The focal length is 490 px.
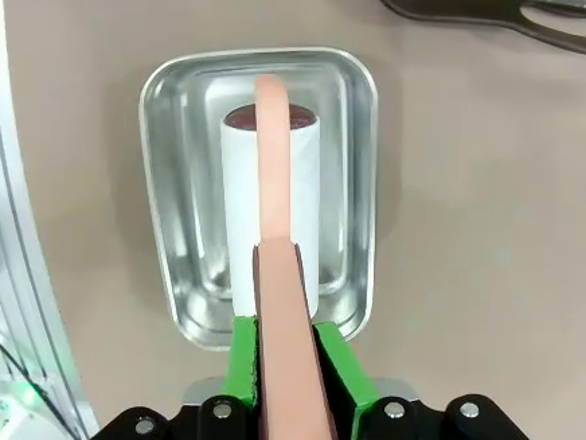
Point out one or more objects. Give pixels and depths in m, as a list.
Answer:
- roller (282,211): 0.181 m

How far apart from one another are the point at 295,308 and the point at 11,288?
515mm

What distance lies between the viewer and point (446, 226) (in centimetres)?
33.8

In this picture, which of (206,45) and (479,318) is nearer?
(206,45)

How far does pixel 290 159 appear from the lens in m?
0.18

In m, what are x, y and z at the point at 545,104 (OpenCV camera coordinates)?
(0.175, -0.082, 0.304)

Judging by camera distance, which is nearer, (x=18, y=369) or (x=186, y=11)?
(x=186, y=11)

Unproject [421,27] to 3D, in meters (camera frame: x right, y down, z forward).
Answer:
(0.081, -0.123, 0.289)

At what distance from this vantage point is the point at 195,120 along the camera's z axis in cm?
30.9

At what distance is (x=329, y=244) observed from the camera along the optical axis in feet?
1.09

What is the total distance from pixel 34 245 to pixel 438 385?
450 mm

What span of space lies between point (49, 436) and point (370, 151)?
59.5 cm

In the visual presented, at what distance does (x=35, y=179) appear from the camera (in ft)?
1.07

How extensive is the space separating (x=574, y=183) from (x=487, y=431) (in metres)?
0.29

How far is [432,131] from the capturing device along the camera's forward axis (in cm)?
31.3

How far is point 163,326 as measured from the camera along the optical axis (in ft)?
1.21

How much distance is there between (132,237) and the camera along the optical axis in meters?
0.34
